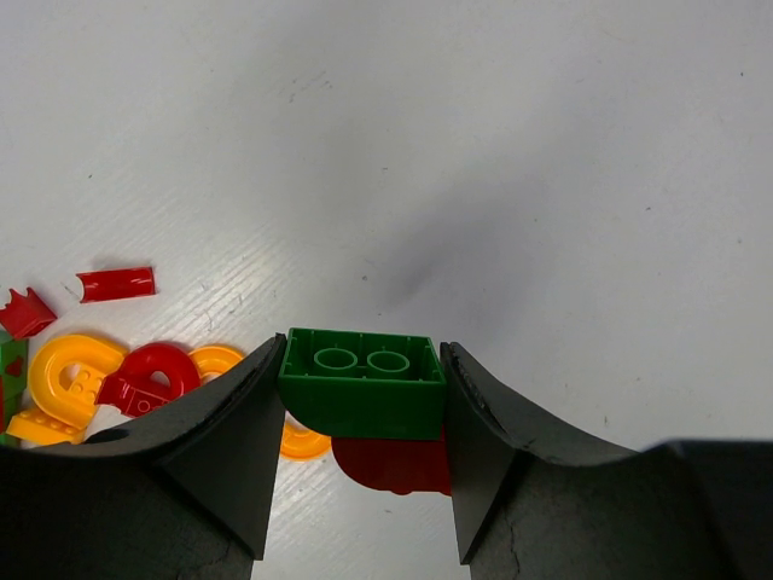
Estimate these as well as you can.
Input: Can I get the width of the green lego brick seen at (347, 383)? Round it. Tell me briefly.
Output: Something like 0.05 meters.
Input: I'd like the distance from the camera to the green lego brick seen at (347, 383). Round it. Tell me briefly.
Output: Roughly 0.13 meters from the viewpoint.
